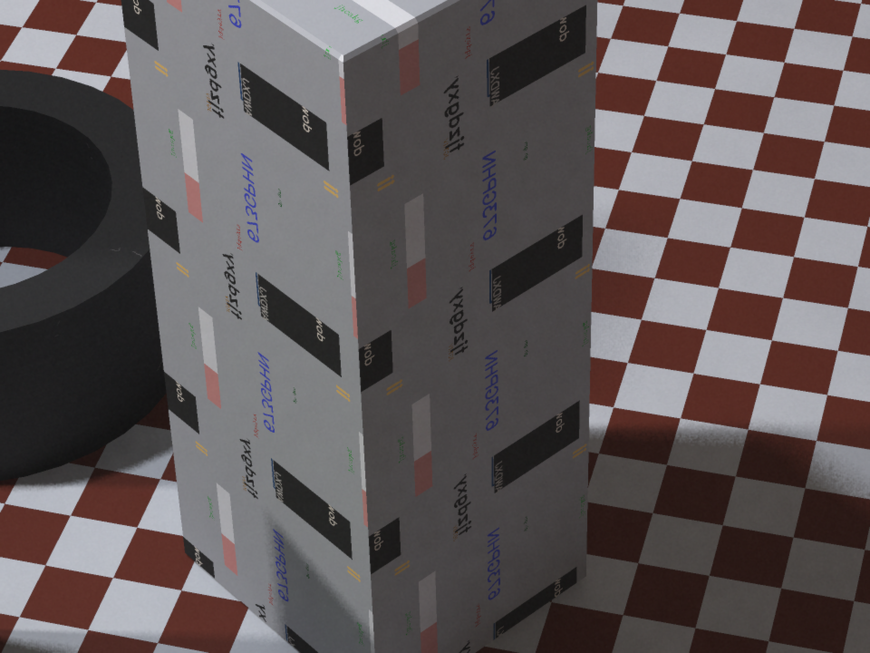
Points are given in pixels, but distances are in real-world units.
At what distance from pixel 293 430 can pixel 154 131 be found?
0.231 ft

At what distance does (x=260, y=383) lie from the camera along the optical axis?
606mm

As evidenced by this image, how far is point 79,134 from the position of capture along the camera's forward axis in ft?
2.390

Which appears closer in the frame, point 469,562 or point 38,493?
point 469,562

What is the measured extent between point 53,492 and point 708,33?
0.842 ft

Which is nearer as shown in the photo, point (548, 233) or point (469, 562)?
point (548, 233)

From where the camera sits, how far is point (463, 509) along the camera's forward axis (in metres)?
0.620

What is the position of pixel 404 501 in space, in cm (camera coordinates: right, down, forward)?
(-0.6, 3.7, 60.3)

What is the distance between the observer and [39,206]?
75.6 cm

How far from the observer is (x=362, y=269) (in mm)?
553

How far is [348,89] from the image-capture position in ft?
1.715

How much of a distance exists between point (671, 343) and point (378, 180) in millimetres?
207

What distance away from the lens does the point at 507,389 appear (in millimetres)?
608

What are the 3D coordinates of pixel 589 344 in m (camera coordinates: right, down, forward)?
(0.034, 0.004, 0.622)

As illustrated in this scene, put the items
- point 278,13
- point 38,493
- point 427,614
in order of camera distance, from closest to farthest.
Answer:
1. point 278,13
2. point 427,614
3. point 38,493

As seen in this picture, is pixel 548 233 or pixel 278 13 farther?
pixel 548 233

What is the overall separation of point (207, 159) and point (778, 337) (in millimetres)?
211

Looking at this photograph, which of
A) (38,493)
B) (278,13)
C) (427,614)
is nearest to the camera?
(278,13)

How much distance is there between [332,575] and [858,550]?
13.5cm

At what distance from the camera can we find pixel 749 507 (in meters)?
0.688

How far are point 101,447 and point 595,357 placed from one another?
12.9 centimetres

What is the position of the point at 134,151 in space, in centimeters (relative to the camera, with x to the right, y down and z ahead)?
(-7.7, -4.4, 72.1)

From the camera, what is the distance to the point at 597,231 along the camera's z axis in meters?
0.768
